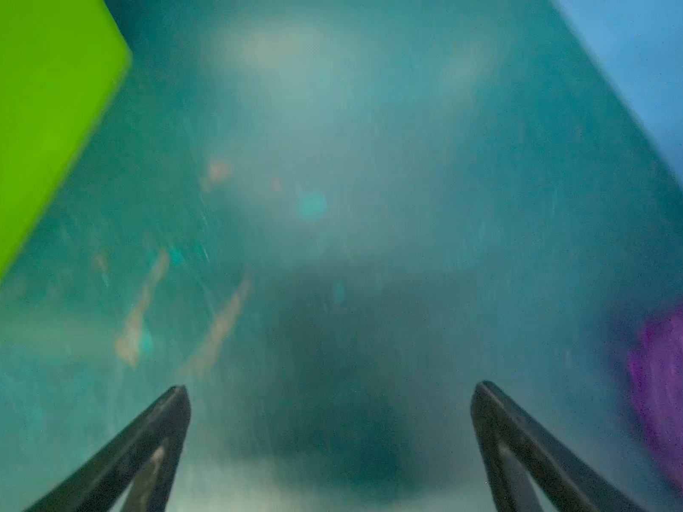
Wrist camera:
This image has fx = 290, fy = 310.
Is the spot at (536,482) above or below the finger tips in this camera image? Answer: In the camera image, the spot at (536,482) is below the finger tips.
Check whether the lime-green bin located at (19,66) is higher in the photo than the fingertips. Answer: Yes.
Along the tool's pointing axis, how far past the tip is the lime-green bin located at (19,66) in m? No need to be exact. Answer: Around 0.11 m to go.
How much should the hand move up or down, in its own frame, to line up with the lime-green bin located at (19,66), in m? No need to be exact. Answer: It's 0.10 m up in the gripper's frame.
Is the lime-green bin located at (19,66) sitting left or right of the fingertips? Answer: Left, as far as I can tell.
